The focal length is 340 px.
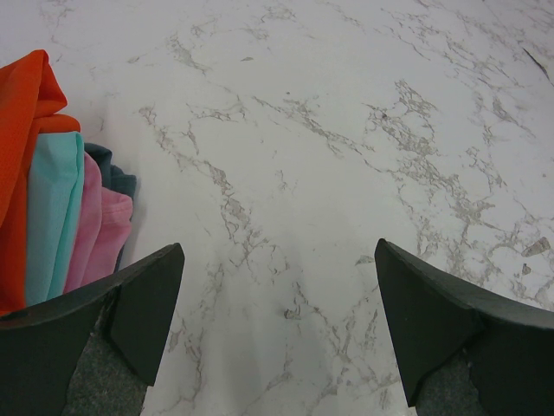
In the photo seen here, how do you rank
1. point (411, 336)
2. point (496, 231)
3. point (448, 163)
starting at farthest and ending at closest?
point (448, 163)
point (496, 231)
point (411, 336)

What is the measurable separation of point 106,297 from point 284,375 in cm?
13.7

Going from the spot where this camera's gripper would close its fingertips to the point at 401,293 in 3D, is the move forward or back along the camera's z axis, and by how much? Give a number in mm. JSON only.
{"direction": "back", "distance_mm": 31}

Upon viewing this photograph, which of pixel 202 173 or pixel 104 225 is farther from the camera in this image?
pixel 202 173

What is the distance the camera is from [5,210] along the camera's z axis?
5.77 inches

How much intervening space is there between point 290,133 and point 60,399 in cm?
24.5

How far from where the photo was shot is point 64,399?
0.071m

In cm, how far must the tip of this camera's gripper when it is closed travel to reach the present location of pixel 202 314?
8.9

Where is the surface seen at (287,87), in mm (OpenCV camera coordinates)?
(5, -112, 315)

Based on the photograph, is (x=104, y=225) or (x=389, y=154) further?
(x=389, y=154)

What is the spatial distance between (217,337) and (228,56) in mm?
263

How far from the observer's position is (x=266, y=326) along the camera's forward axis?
0.679ft

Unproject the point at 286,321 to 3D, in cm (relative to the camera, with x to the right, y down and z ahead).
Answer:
(0.3, 6.9, 20.9)

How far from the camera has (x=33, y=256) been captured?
0.157 m

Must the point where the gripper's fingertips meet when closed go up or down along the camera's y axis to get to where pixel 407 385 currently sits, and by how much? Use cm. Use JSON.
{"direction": "down", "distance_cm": 4.1}

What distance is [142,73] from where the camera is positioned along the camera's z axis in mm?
318

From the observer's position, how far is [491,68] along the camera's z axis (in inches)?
13.37

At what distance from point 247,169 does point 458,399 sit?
21.2 cm

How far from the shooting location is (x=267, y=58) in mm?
335

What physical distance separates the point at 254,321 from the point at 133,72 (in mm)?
258

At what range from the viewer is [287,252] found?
23.2 cm

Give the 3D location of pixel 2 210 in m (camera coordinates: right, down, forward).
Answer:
(-0.121, 0.000, 0.145)

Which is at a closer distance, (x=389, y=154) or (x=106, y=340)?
(x=106, y=340)

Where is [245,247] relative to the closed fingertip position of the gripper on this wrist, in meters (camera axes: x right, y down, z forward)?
(-0.023, 0.008, 0.084)

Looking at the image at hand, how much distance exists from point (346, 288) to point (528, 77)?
11.65 inches

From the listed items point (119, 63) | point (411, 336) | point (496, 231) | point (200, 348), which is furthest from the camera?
point (119, 63)

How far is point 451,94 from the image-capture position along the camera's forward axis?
318 millimetres
